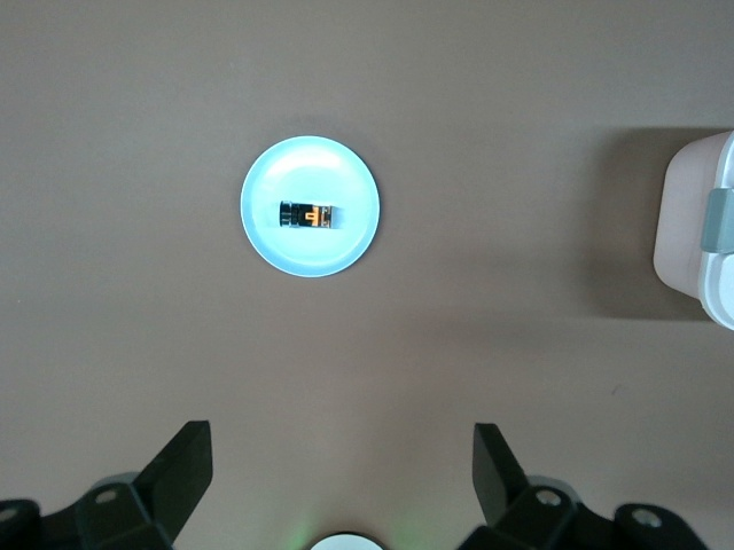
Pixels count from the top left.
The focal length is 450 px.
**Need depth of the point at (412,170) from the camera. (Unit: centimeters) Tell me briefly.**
The camera is separated from the point at (412,170) by 59.4cm.

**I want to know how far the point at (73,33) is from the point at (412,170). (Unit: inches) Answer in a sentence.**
The distance from the point at (73,33) to the point at (412,170) is 18.7in.

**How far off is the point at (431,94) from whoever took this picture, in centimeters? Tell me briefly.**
The point at (431,94) is at a depth of 57.5cm.

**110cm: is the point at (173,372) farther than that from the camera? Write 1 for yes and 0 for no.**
0

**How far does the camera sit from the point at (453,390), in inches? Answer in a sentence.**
The distance from the camera to the point at (453,390) is 25.6in.

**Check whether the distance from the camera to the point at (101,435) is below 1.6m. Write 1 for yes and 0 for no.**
1

